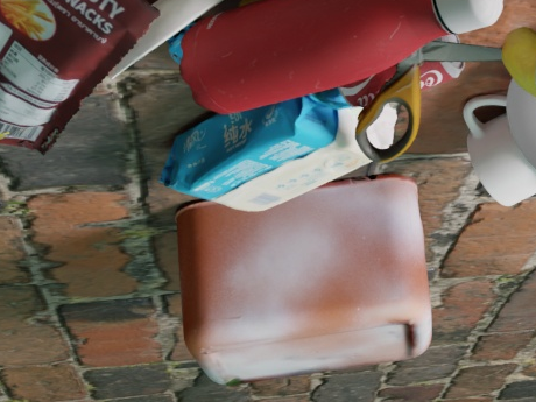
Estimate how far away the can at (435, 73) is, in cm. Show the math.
Edges: (342, 96), (460, 37)
Actual size: about 10.7 cm
Apparent size = sqrt((460 - 342)^2 + (96 - 37)^2) = 132 px
Focal length: about 1070 px
Depth = focal length * actual size / apparent size = 1070 * 10.7 / 132 = 86.7 cm
